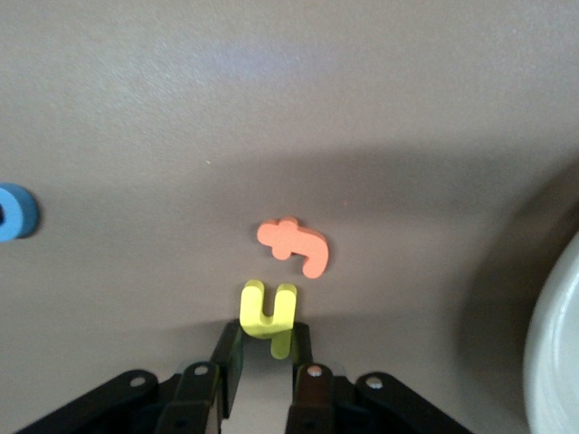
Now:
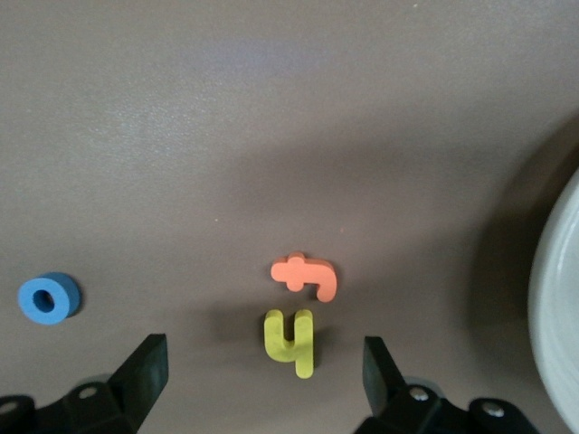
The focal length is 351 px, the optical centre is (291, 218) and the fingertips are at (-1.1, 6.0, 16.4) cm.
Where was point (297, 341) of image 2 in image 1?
[276, 318]
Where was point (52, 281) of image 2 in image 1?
[8, 193]
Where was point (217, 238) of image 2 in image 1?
[205, 183]
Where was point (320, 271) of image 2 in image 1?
[312, 243]
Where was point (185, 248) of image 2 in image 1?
[166, 186]
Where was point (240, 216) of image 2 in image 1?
[235, 163]
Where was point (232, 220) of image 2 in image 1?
[226, 166]
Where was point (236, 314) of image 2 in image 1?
[212, 273]
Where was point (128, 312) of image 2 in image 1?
[89, 246]
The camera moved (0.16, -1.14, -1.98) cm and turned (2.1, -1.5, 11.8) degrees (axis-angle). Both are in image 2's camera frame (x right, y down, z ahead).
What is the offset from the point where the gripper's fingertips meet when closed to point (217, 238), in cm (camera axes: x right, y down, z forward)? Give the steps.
Match in image 1: (205, 183)
Lens distortion: small
Corrected for the turn = (205, 183) rotated by (-2.1, 1.5, -11.8) degrees = (211, 213)
Parallax in y = 213 − 238 = -25 px
Pixels from centre = 213 − 218 = -5 px
Depth = (focal length × move down − pixels from centre × move ahead) ÷ parallax = (351 × (-1.14) − (-5) × (-1.98)) ÷ (-25) = (-400.14 − 9.9) ÷ (-25) = -410.04 ÷ (-25) = 16.4 cm
Right of the camera = (x − centre x) × depth ÷ focal length = (217 − 291) × 16.4 ÷ 351 = -3.5 cm
Down from the camera = (y − centre y) × depth ÷ focal length = (238 − 218) × 16.4 ÷ 351 = 0.9 cm
From the fingertips = (right, down, depth) − fingertips = (-3.5, 0.9, 16.4) − (-1.1, 6.0, 16.4) = (-2.4, -5.1, 0.0) cm
Between the fingers? no
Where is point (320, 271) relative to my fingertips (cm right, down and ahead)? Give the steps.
Match in image 1: (312, 243)
Lens distortion: small
Corrected for the turn = (312, 243) rotated by (-2.1, 1.5, -11.8) degrees = (327, 250)
Parallax in y = 250 − 271 = -21 px
Pixels from centre = 250 − 218 = 32 px
Depth = (focal length × move down − pixels from centre × move ahead) ÷ parallax = (351 × (-1.14) − 32 × (-1.98)) ÷ (-21) = (-400.14 − (-63.36)) ÷ (-21) = -336.78 ÷ (-21) = 16.0 cm
Right of the camera = (x − centre x) × depth ÷ focal length = (320 − 291) × 16.0 ÷ 351 = 1.3 cm
Down from the camera = (y − centre y) × depth ÷ focal length = (271 − 218) × 16.0 ÷ 351 = 2.4 cm
From the fingertips = (right, down, depth) − fingertips = (1.3, 2.4, 16.0) − (-1.1, 6.0, 16.4) = (2.4, -3.6, -0.4) cm
Between the fingers? no
